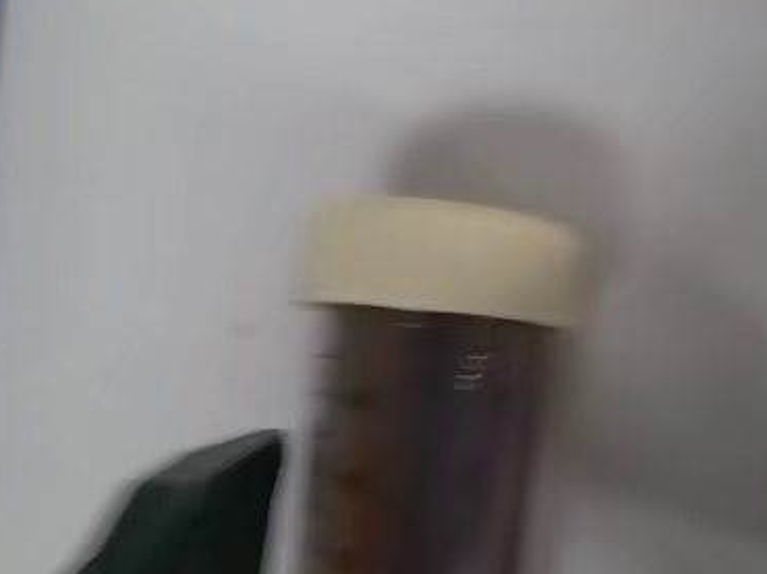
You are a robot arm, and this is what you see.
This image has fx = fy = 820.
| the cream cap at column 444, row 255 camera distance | 9.0 cm |
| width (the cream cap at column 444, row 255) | 1.2 cm |
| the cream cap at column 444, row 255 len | 3.4 cm |
